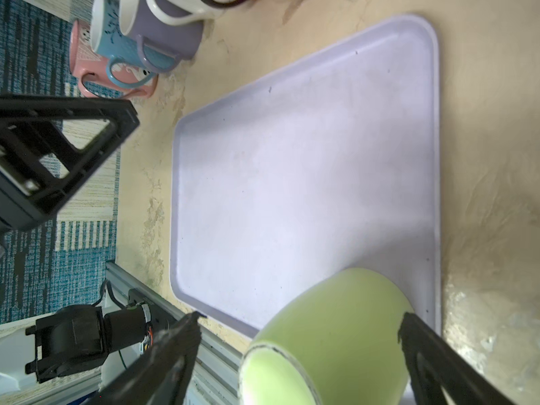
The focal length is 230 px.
In an unaltered print of this photo, which half, right or left, should you tell a friend to check for the mug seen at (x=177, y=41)?
=> Left
If one sentence says the handle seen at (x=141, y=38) is not left of centre and another says the handle is not right of centre, which sentence is wrong, the first or the second?
=> The first
